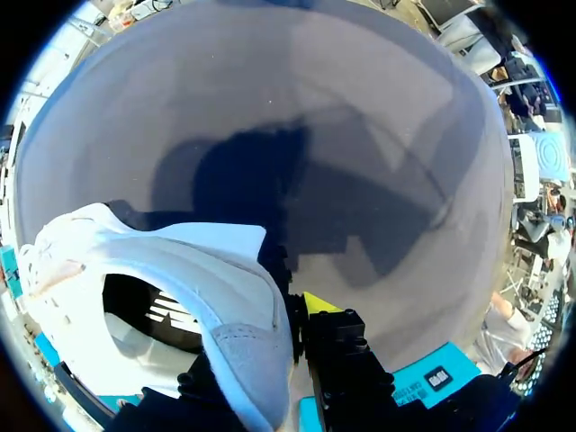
Give me the direct distance from point 225,115 to point 155,218. Give it in cm. Round it. Leave out the unit.
Answer:
12
Tell me the distance from the viewpoint to point 229,138. Give it in cm. Round it. Leave out the unit.
Answer:
15
Can you tell me whether point 155,218 or point 427,342 is closer to the camera?
Answer:
point 155,218
Please determine whether point 129,205 is closer to the camera than point 339,334. Write 1 for yes and 0 for no.
Answer:
0
In this picture, how far from the camera is point 245,174 (cm)? Round it. Leave out the unit.
Answer:
16
Any idea how far point 427,342 is from point 129,205 (cm)? Round it. Leave out the unit.
Answer:
51
Give the depth of point 225,115 relative to the camera. Give it in cm. Round it. Leave out the unit.
Answer:
15
